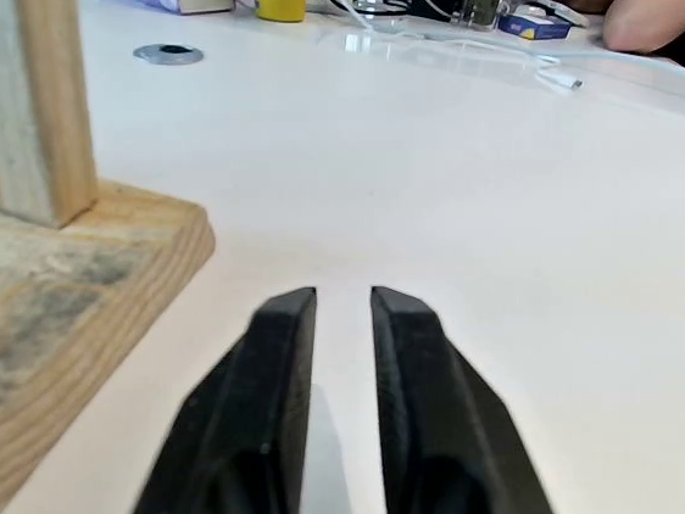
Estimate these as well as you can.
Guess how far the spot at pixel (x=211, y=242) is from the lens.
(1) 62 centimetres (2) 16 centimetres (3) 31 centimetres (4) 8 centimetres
2
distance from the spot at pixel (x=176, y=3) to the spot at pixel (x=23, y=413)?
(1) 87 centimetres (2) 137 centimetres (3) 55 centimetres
3
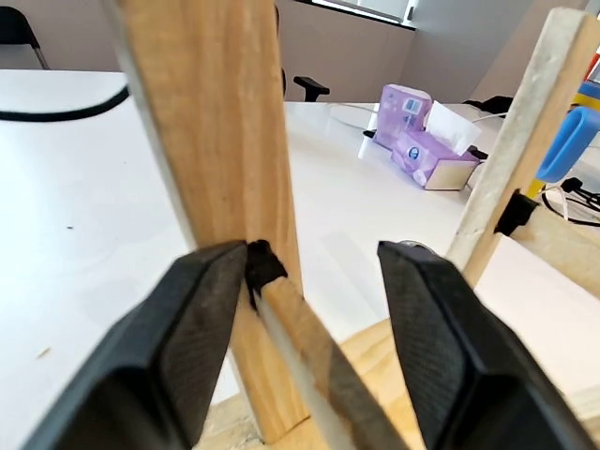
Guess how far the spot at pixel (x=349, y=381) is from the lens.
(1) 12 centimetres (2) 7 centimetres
2
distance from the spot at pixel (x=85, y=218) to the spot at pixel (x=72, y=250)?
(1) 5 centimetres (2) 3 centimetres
1
